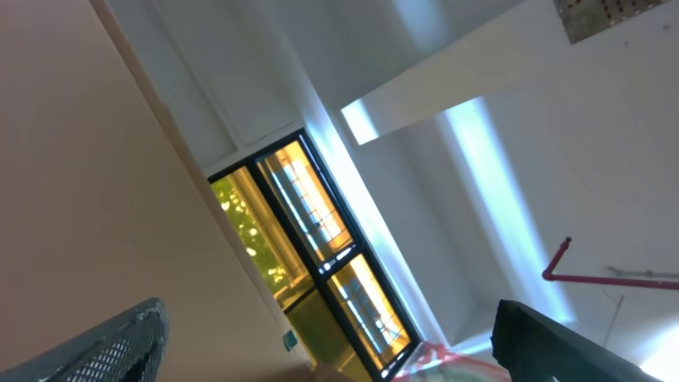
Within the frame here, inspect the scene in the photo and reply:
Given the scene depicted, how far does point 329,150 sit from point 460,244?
4.356 feet

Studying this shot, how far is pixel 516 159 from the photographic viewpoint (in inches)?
82.40

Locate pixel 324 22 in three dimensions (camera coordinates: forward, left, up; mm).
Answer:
(2425, 85, 1182)

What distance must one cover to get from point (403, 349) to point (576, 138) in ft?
7.456

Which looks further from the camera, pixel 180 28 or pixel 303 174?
pixel 303 174

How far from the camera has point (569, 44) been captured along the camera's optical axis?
123.4 cm

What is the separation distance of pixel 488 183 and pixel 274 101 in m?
1.694

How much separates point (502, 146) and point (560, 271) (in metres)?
0.954

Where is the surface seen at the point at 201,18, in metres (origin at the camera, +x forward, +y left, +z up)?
(2.468, 0.976, 1.239)

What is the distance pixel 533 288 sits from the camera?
2.525 m

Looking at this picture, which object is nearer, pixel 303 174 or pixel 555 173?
pixel 555 173

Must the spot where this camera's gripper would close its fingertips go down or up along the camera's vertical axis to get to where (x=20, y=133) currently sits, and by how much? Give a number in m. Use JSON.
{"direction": "up", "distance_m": 0.147}

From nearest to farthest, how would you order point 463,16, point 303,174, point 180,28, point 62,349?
1. point 62,349
2. point 463,16
3. point 180,28
4. point 303,174

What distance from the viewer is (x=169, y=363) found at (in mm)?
786

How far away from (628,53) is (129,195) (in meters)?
1.954

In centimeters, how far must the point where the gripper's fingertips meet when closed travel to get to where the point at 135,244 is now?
81.5

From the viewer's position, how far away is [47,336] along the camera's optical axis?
0.669m

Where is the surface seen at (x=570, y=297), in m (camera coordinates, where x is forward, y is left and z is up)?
(2.346, -1.611, -0.740)

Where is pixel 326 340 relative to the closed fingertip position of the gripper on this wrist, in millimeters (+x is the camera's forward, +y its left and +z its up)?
(2779, 83, -1221)

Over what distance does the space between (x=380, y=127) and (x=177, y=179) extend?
1.583 metres

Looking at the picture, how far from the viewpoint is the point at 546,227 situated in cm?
218.3

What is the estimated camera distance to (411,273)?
271.2cm

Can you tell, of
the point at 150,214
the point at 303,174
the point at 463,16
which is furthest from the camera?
the point at 303,174

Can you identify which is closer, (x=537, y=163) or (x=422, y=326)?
(x=537, y=163)

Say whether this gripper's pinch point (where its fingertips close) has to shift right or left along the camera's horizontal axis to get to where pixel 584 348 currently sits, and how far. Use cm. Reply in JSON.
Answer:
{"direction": "right", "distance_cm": 4.9}

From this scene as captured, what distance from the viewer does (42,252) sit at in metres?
0.675

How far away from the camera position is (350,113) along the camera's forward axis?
7.724ft
